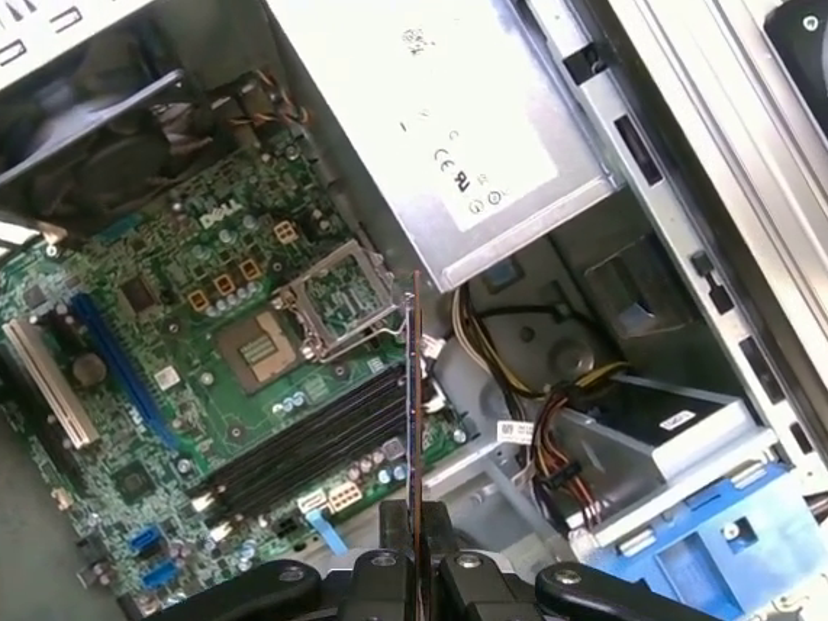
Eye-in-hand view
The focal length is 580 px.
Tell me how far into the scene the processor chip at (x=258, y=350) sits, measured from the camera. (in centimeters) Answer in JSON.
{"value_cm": 35.5}
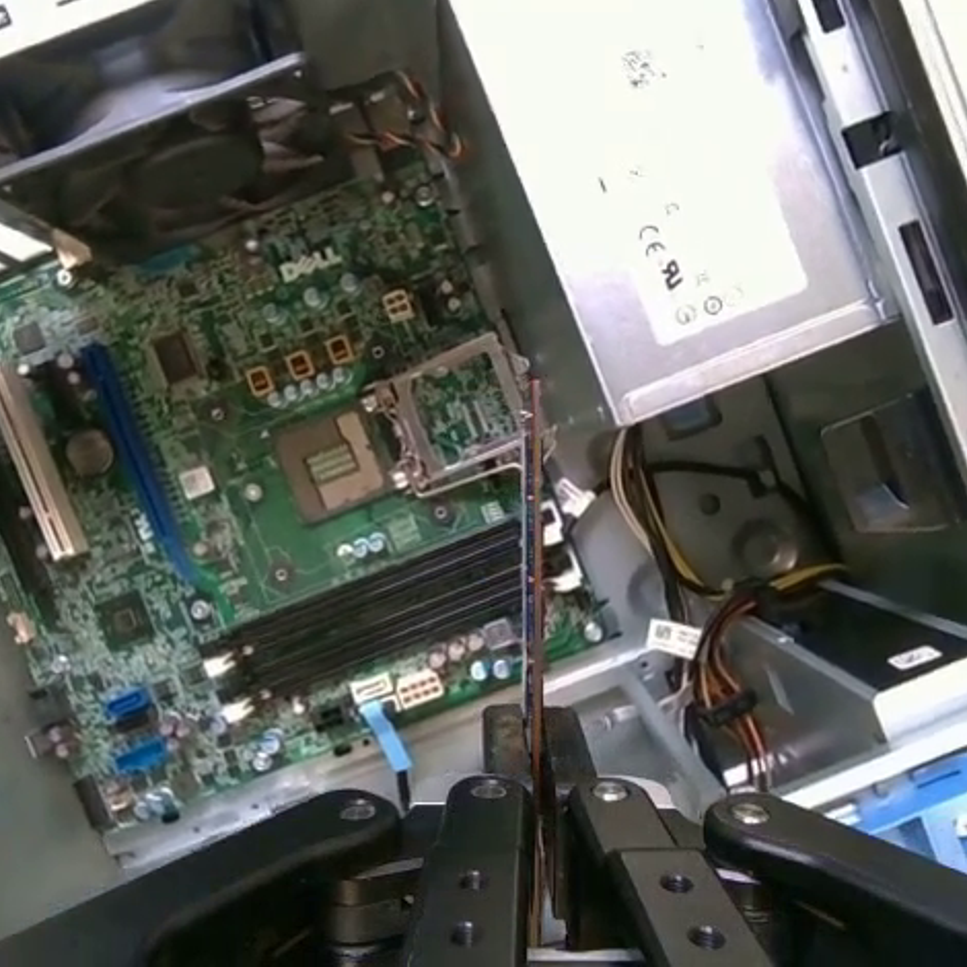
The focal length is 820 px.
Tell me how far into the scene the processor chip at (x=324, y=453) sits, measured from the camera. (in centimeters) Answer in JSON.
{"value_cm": 35.4}
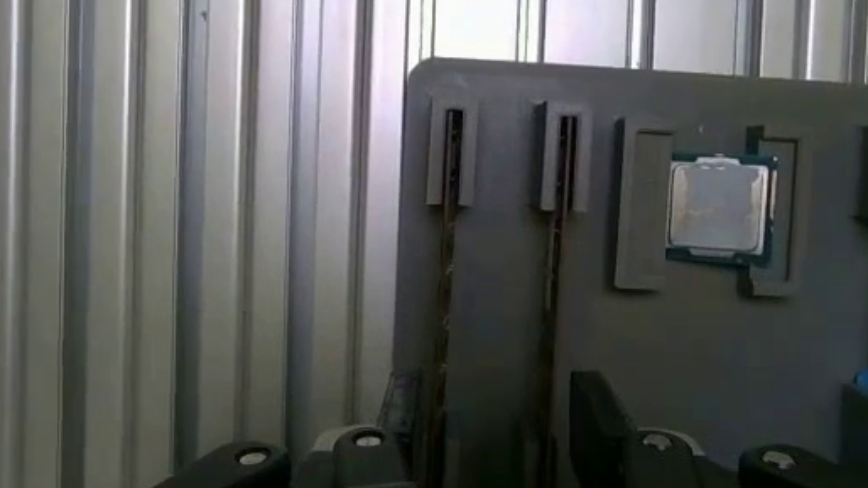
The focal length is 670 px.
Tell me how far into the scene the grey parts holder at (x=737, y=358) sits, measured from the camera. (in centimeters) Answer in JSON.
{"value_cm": 23.5}
